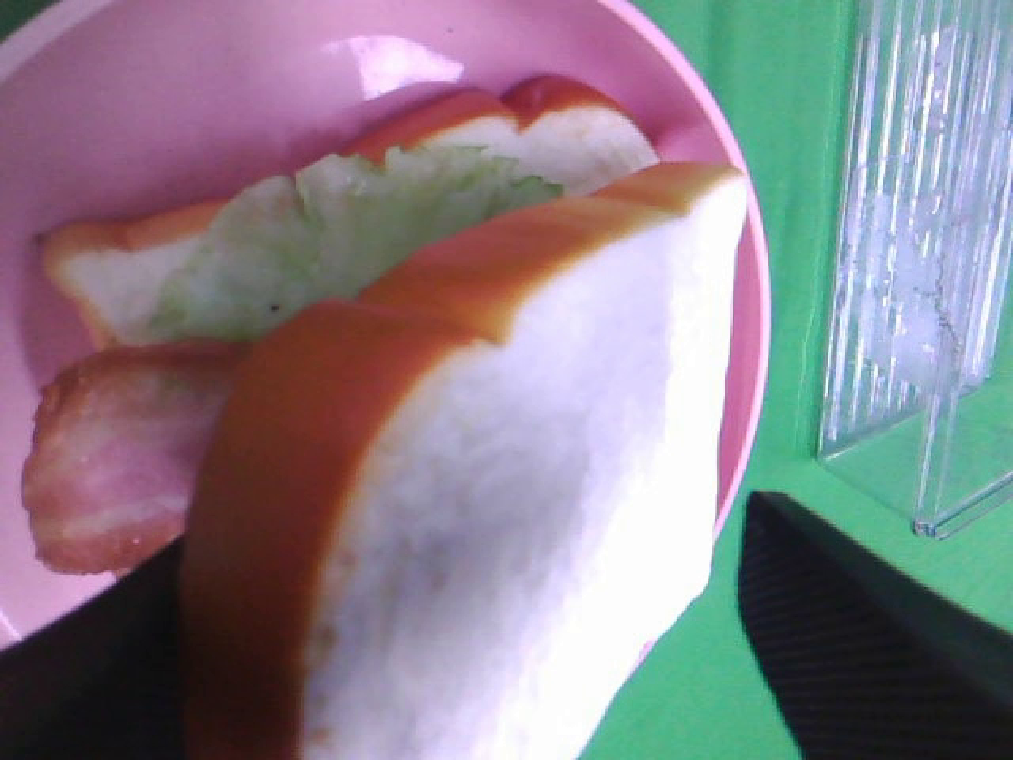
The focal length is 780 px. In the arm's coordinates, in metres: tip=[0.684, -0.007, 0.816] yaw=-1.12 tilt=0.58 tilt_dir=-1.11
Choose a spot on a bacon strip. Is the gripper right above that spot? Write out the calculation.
Bacon strip: pixel (124, 420)
Where the gripper would land: (502, 550)
Offset right in the image ≈ -0.044 m
Offset up in the image ≈ 0.013 m
Image right, in the arm's axes = (cos(yaw), sin(yaw)) = (cos(-1.12), sin(-1.12)) = (0.436, -0.900)
Image up, in the arm's axes = (-sin(yaw), cos(yaw)) = (0.900, 0.436)
Move = offset right × image right + offset up × image up = -0.044 × (0.436, -0.900) + 0.013 × (0.900, 0.436) = (-0.007, 0.045) m
Target = tip + move = (0.684, -0.007) + (-0.007, 0.045) = (0.677, 0.038) m
Length of the move = √((-0.007)² + 0.045²) = 0.046 m
Lined up (within 0.02 m)? 0.046 ≥ 0.02, so no
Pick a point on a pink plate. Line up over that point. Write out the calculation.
Pink plate: pixel (143, 106)
Where the gripper would land: (502, 550)
Offset right in the image ≈ -0.029 m
Offset up in the image ≈ 0.062 m
Image right, in the arm's axes = (cos(yaw), sin(yaw)) = (cos(-1.12), sin(-1.12)) = (0.436, -0.900)
Image up, in the arm's axes = (-sin(yaw), cos(yaw)) = (0.900, 0.436)
Move = offset right × image right + offset up × image up = -0.029 × (0.436, -0.900) + 0.062 × (0.900, 0.436) = (0.043, 0.053) m
Target = tip + move = (0.684, -0.007) + (0.043, 0.053) = (0.727, 0.046) m
Length of the move = √(0.043² + 0.053²) = 0.068 m
Lined up before moving (within 0.02 m)? 0.068 ≥ 0.02, so no
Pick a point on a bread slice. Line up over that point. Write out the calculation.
Bread slice: pixel (567, 135)
Where the gripper would land: (502, 550)
Offset right in the image ≈ 0.053 m
Offset up in the image ≈ 0.056 m
Image right, in the arm's axes = (cos(yaw), sin(yaw)) = (cos(-1.12), sin(-1.12)) = (0.436, -0.900)
Image up, in the arm's axes = (-sin(yaw), cos(yaw)) = (0.900, 0.436)
Move = offset right × image right + offset up × image up = 0.053 × (0.436, -0.900) + 0.056 × (0.900, 0.436) = (0.074, -0.023) m
Target = tip + move = (0.684, -0.007) + (0.074, -0.023) = (0.758, -0.030) m
Length of the move = √(0.074² + (-0.023)²) = 0.077 m
Lined up before moving (within 0.02 m)? 0.077 ≥ 0.02, so no
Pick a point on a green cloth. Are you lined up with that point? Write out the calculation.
Green cloth: pixel (771, 56)
Where the gripper would land: (502, 550)
Offset right in the image ≈ 0.146 m
Offset up in the image ≈ 0.073 m
Image right, in the arm's axes = (cos(yaw), sin(yaw)) = (cos(-1.12), sin(-1.12)) = (0.436, -0.900)
Image up, in the arm's axes = (-sin(yaw), cos(yaw)) = (0.900, 0.436)
Move = offset right × image right + offset up × image up = 0.146 × (0.436, -0.900) + 0.073 × (0.900, 0.436) = (0.129, -0.100) m
Target = tip + move = (0.684, -0.007) + (0.129, -0.100) = (0.813, -0.107) m
Length of the move = √(0.129² + (-0.100)²) = 0.163 m
Lined up (within 0.02 m)? 0.163 ≥ 0.02, so no
